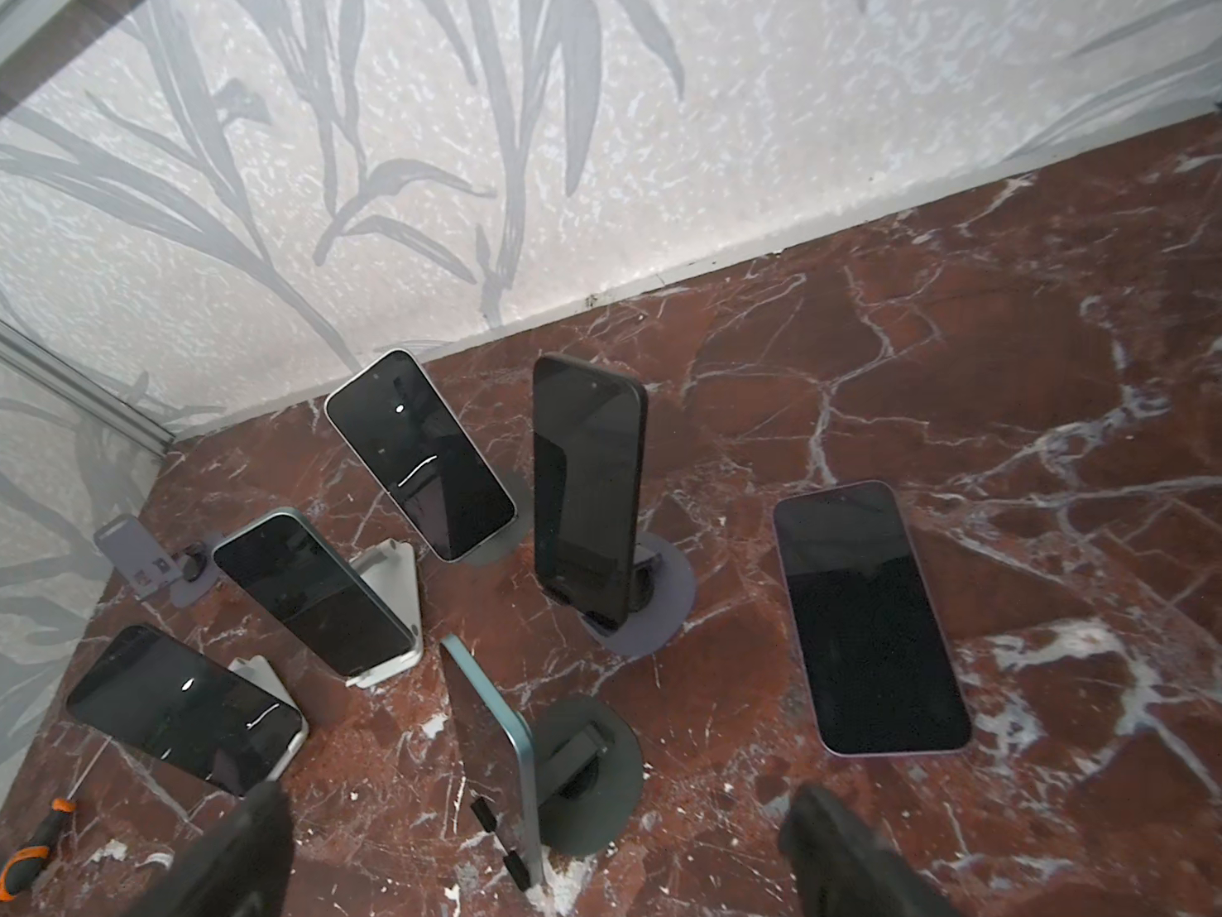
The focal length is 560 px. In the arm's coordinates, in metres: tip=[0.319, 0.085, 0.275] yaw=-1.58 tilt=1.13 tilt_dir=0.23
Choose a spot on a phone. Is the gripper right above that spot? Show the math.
Phone: pixel (874, 648)
Spot straight below the gripper: (762, 880)
Gap right in the image: about 0.081 m
Gap up in the image: about 0.100 m
Image right, in the arm's axes = (cos(yaw), sin(yaw)) = (cos(-1.58), sin(-1.58)) = (-0.009, -1.000)
Image up, in the arm's axes = (-sin(yaw), cos(yaw)) = (1.000, -0.009)
Move = gap right * image right + gap up * image up = 0.081 * (-0.009, -1.000) + 0.100 * (1.000, -0.009) = (0.099, -0.082) m
Goal = tip + move = (0.319, 0.085) + (0.099, -0.082) = (0.418, 0.003) m
Length of the move = sqrt(0.099^2 + (-0.082)^2) = 0.129 m
Lined up (within 0.02 m)? 0.129 >= 0.02, so no
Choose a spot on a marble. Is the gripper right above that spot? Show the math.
Marble: pixel (1061, 348)
Spot straight below the gripper: (762, 880)
Gap right in the image: about 0.234 m
Gap up in the image: about 0.257 m
Image right, in the arm's axes = (cos(yaw), sin(yaw)) = (cos(-1.58), sin(-1.58)) = (-0.009, -1.000)
Image up, in the arm's axes = (-sin(yaw), cos(yaw)) = (1.000, -0.009)
Move = gap right * image right + gap up * image up = 0.234 * (-0.009, -1.000) + 0.257 * (1.000, -0.009) = (0.255, -0.236) m
Goal = tip + move = (0.319, 0.085) + (0.255, -0.236) = (0.574, -0.151) m
Length of the move = sqrt(0.255^2 + (-0.236)^2) = 0.347 m
Lined up (within 0.02 m)? 0.347 >= 0.02, so no
